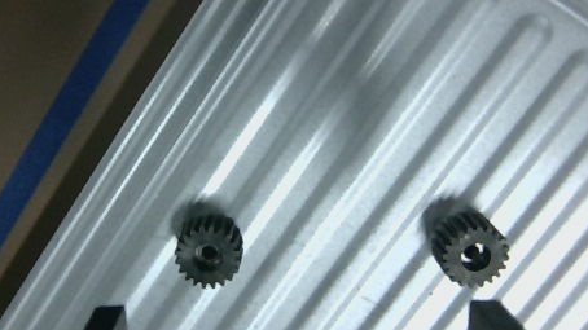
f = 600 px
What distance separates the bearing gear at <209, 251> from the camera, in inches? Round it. approximately 8 inches
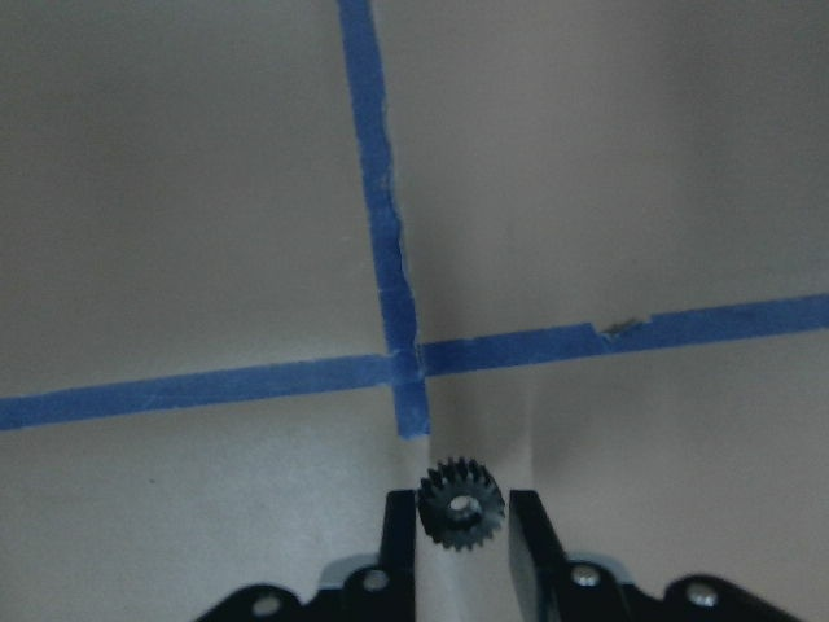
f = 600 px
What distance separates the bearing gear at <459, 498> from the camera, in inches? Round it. approximately 7 inches
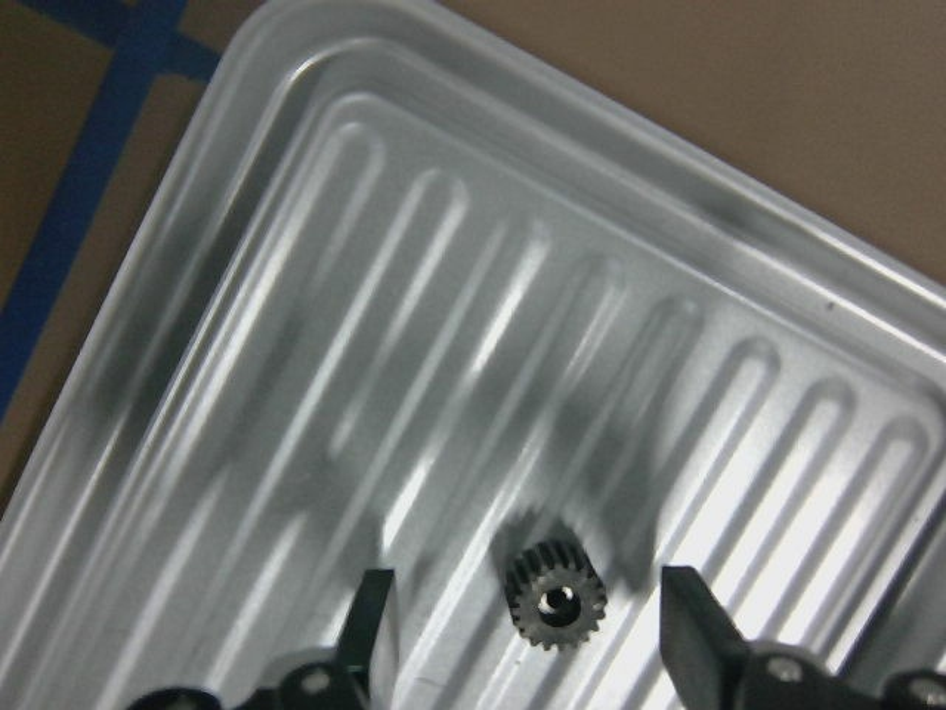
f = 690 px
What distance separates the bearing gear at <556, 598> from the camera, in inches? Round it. approximately 6 inches
